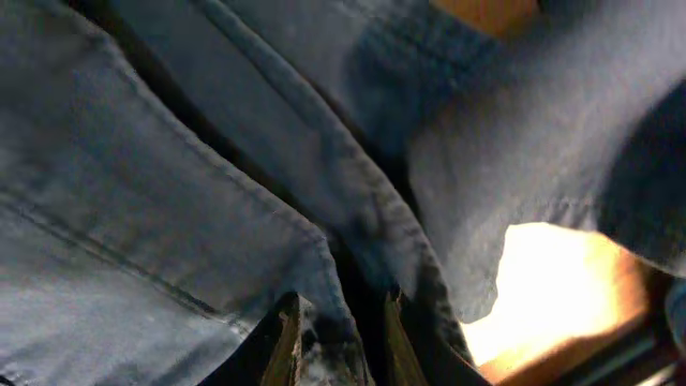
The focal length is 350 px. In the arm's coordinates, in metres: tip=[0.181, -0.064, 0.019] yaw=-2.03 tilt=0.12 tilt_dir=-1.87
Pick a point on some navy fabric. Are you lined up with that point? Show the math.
Navy fabric: at (333, 290)
Where the gripper would land: (331, 270)
Gap right in the image ≈ 0.000 m
Gap up in the image ≈ -0.005 m
Image right, in the arm's axes = (cos(yaw), sin(yaw)) = (cos(-2.03), sin(-2.03)) = (-0.443, -0.896)
Image up, in the arm's axes = (-sin(yaw), cos(yaw)) = (0.896, -0.443)
Move = gap right * image right + gap up * image up = 0.000 * (-0.443, -0.896) + (-0.005) * (0.896, -0.443) = (-0.004, 0.002) m
Target = tip + move = (0.181, -0.064) + (-0.004, 0.002) = (0.177, -0.062) m
Length of the move = sqrt((-0.004)^2 + 0.002^2) = 0.004 m
Lined up (within 0.02 m)? 0.004 < 0.02, so yes
